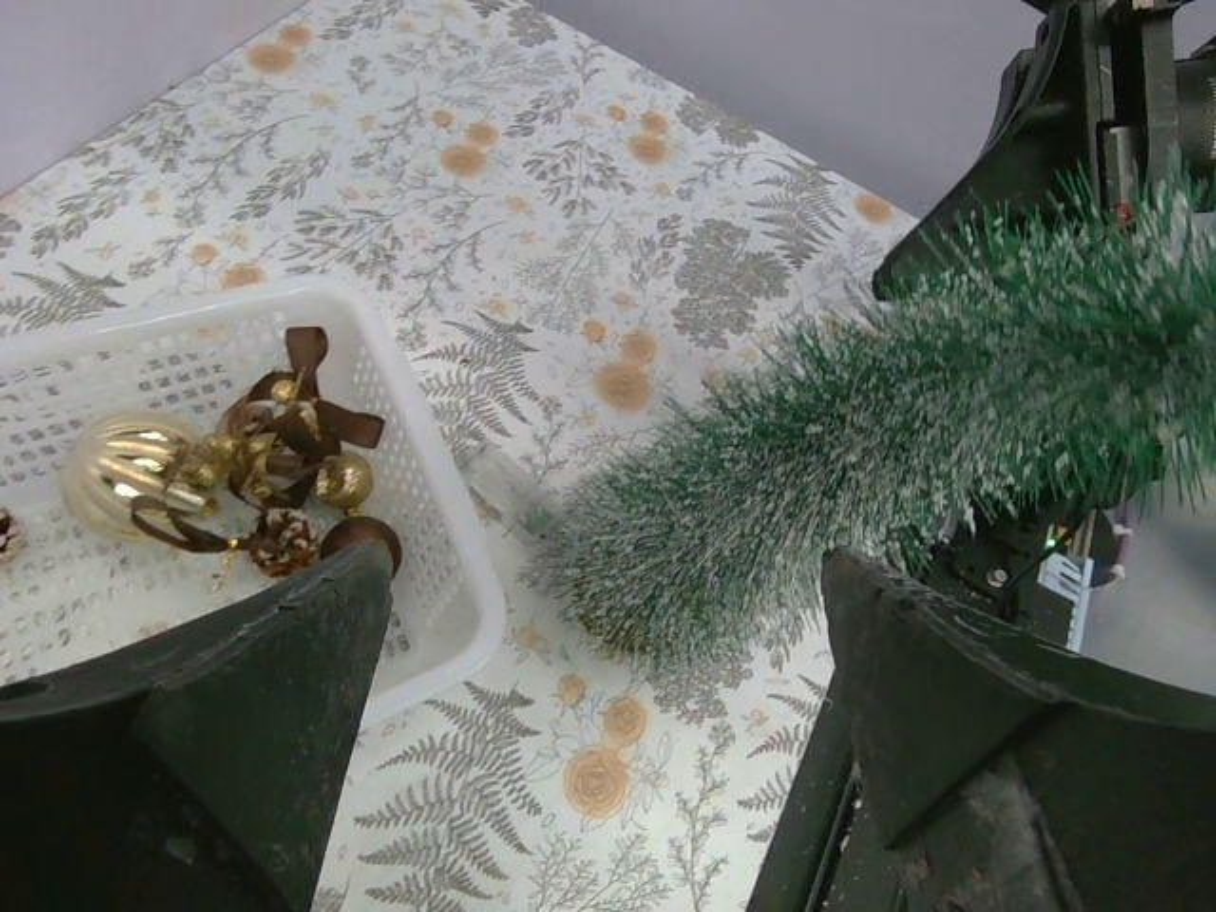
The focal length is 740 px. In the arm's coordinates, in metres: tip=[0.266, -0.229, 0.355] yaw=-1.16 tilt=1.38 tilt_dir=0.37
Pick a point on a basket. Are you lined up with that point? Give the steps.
Basket: at (82, 597)
Going straight down, the gripper lands at: (490, 768)
Offset right in the picture ~ -0.248 m
Offset up in the picture ~ 0.084 m
Picture right, in the arm's axes = (cos(yaw), sin(yaw)) = (cos(-1.16), sin(-1.16)) = (0.399, -0.917)
Picture up, in the arm's axes = (-sin(yaw), cos(yaw)) = (0.917, 0.399)
Move = offset right * picture right + offset up * picture up = -0.248 * (0.399, -0.917) + 0.084 * (0.917, 0.399) = (-0.022, 0.261) m
Target = tip + move = (0.266, -0.229) + (-0.022, 0.261) = (0.244, 0.032) m
Length of the move = sqrt((-0.022)**2 + 0.261**2) = 0.262 m
Lined up (within 0.02 m)? 0.262 >= 0.02, so no
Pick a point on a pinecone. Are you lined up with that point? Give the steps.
Pinecone: at (285, 550)
Going straight down, the gripper lands at: (490, 768)
Offset right in the picture ~ -0.130 m
Offset up in the picture ~ 0.109 m
Picture right, in the arm's axes = (cos(yaw), sin(yaw)) = (cos(-1.16), sin(-1.16)) = (0.399, -0.917)
Picture up, in the arm's axes = (-sin(yaw), cos(yaw)) = (0.917, 0.399)
Move = offset right * picture right + offset up * picture up = -0.130 * (0.399, -0.917) + 0.109 * (0.917, 0.399) = (0.048, 0.163) m
Target = tip + move = (0.266, -0.229) + (0.048, 0.163) = (0.314, -0.066) m
Length of the move = sqrt(0.048**2 + 0.163**2) = 0.170 m
Lined up (within 0.02 m)? 0.170 >= 0.02, so no
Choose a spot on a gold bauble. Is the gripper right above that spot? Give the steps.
Gold bauble: at (344, 479)
Going straight down, the gripper lands at: (490, 768)
Offset right in the picture ~ -0.106 m
Offset up in the picture ~ 0.159 m
Picture right, in the arm's axes = (cos(yaw), sin(yaw)) = (cos(-1.16), sin(-1.16)) = (0.399, -0.917)
Picture up, in the arm's axes = (-sin(yaw), cos(yaw)) = (0.917, 0.399)
Move = offset right * picture right + offset up * picture up = -0.106 * (0.399, -0.917) + 0.159 * (0.917, 0.399) = (0.104, 0.161) m
Target = tip + move = (0.266, -0.229) + (0.104, 0.161) = (0.370, -0.068) m
Length of the move = sqrt(0.104**2 + 0.161**2) = 0.192 m
Lined up (within 0.02 m)? 0.192 >= 0.02, so no
